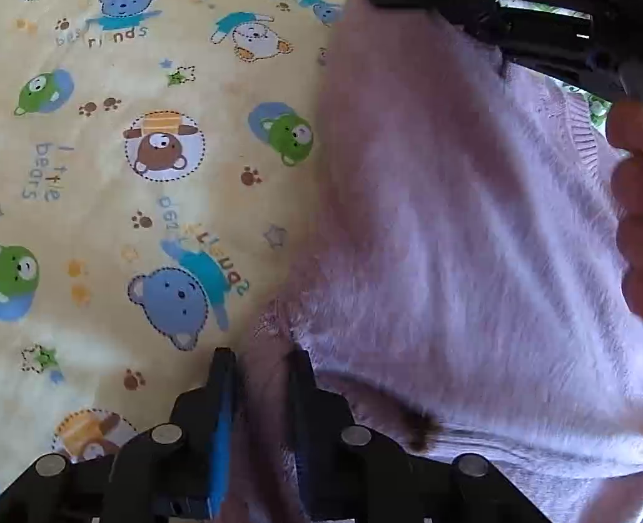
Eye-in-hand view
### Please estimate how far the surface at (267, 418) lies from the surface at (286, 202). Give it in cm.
8.3 cm

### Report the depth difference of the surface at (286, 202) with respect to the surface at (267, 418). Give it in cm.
4.3 cm

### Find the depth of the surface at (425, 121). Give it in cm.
16.4 cm

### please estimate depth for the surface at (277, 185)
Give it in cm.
15.4 cm

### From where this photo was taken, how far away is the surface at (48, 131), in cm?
12.7 cm

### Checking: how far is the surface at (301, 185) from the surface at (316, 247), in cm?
3.1 cm

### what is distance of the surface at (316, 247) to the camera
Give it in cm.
14.2 cm

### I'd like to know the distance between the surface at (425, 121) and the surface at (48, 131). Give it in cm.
16.7 cm

